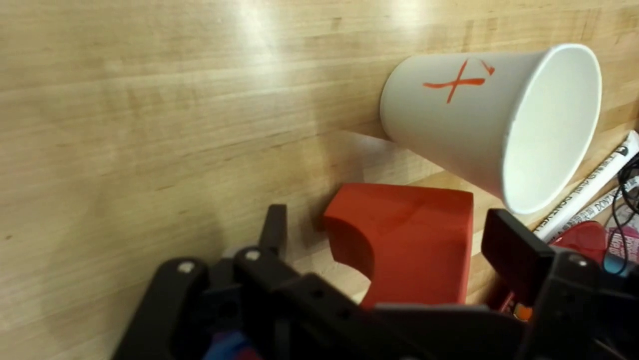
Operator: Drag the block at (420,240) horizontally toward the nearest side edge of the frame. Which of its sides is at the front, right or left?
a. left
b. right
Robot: b
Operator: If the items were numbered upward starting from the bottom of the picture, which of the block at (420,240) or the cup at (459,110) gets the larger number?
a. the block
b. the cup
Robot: b
